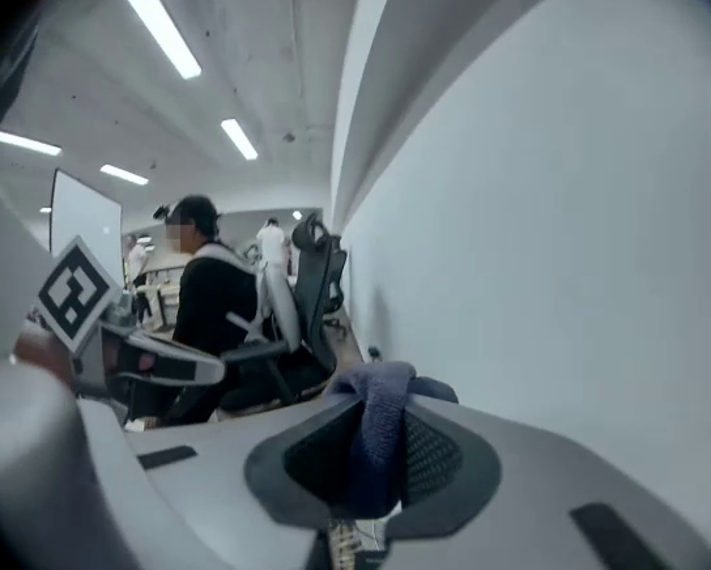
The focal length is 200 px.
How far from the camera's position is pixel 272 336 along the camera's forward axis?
895 mm

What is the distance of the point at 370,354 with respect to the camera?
111.6 centimetres

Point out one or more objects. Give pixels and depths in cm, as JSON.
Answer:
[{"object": "cloth", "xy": [377, 413], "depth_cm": 8.2}]

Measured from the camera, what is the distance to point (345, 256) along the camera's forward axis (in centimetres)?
241.0

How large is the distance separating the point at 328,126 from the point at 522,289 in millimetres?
3691

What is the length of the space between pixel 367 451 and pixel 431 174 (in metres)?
0.578

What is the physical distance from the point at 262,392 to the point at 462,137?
105.0 cm

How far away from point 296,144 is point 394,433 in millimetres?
4382

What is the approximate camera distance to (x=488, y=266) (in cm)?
31.3

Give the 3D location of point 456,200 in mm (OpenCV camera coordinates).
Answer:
(216, -187, 380)

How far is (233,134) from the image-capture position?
7.841ft

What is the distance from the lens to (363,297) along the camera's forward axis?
1575 millimetres

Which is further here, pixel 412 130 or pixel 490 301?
pixel 412 130

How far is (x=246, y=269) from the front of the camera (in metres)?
0.852

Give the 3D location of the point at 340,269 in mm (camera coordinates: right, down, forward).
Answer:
(-197, -196, 2571)

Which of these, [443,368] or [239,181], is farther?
[239,181]

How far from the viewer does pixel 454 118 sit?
1.100 feet

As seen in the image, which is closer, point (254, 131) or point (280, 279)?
point (280, 279)
